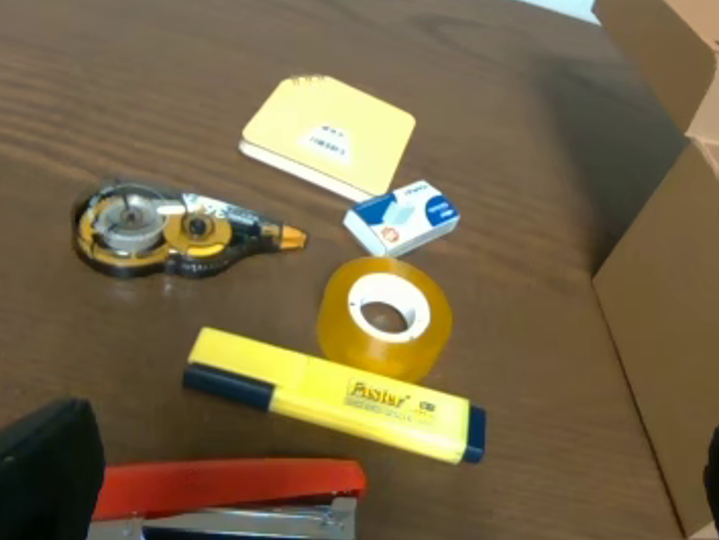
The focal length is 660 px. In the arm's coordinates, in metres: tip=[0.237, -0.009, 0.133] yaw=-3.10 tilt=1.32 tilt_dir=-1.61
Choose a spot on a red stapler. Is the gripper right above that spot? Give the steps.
Red stapler: at (239, 508)
Spot straight below the gripper: below the picture
Gap right in the picture: about -0.012 m
Gap up in the picture: about 0.043 m
Picture right, in the arm's axes = (cos(yaw), sin(yaw)) = (cos(-3.10), sin(-3.10)) = (-0.999, -0.042)
Picture up, in the arm's axes = (-sin(yaw), cos(yaw)) = (0.042, -0.999)
Move = gap right * picture right + gap up * picture up = -0.012 * (-0.999, -0.042) + 0.043 * (0.042, -0.999) = (0.014, -0.042) m
New position = tip + move = (0.237, -0.009) + (0.014, -0.042) = (0.251, -0.051) m
Distance to move = sqrt(0.014^2 + (-0.042)^2) = 0.044 m
Lined up (within 0.02 m)? 0.044 >= 0.02, so no
